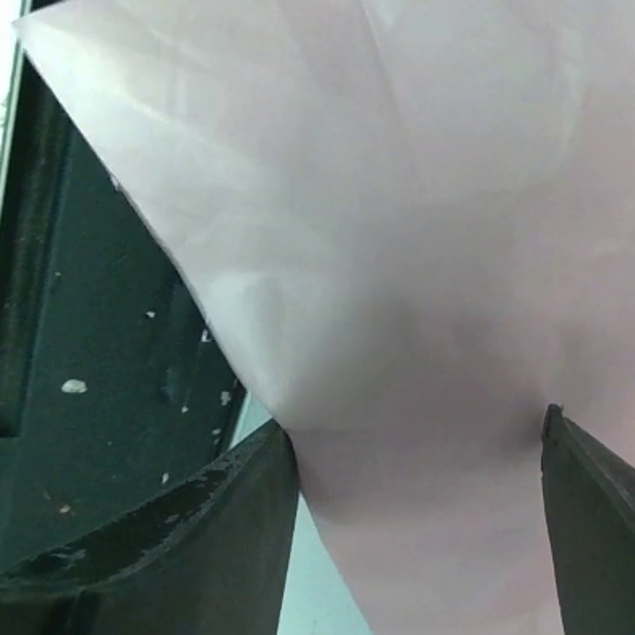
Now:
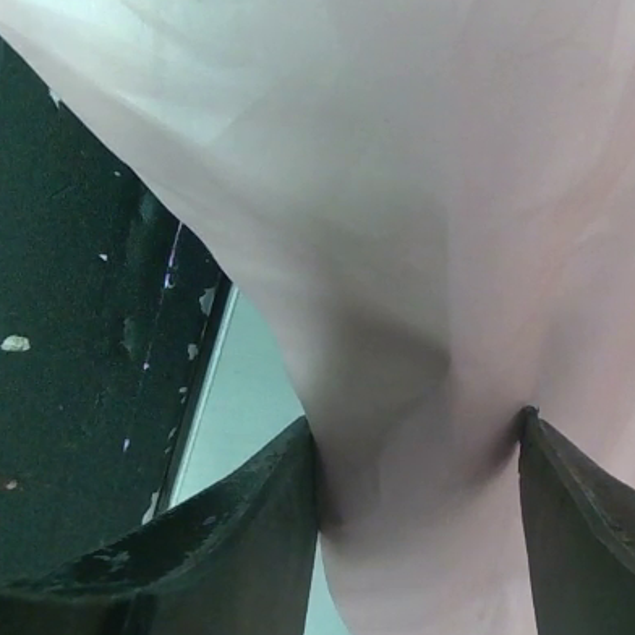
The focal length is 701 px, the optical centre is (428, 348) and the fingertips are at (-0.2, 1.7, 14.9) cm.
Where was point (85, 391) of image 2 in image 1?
[130, 429]
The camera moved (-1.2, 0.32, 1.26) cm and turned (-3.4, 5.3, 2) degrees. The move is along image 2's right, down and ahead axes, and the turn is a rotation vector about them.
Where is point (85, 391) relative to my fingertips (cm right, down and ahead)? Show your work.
Same point in image 1: (130, 429)
Lens distortion: small
Without the rotation = (130, 429) rotated by (3.4, -5.3, -2) degrees = (55, 402)
Shift in x = 55 − 85 = -30 px
Pixels from centre = 55 − 428 = -373 px
Depth = (focal length × move right − pixels from centre × move ahead) ÷ shift = (701 × (-1.2) − (-373) × 1.26) ÷ (-30) = (-841.2 − (-469.98)) ÷ (-30) = -371.22 ÷ (-30) = 12.4 cm
Right of the camera = (x − centre x) × depth ÷ focal length = (85 − 428) × 12.4 ÷ 701 = -6.1 cm
Down from the camera = (y − centre y) × depth ÷ focal length = (391 − 348) × 12.4 ÷ 701 = 0.8 cm
From the fingertips = (right, down, depth) − fingertips = (-6.1, 0.8, 12.4) − (-0.2, 1.7, 14.9) = (-5.9, -0.9, -2.5) cm
Would the fingertips close on that exact spot? no
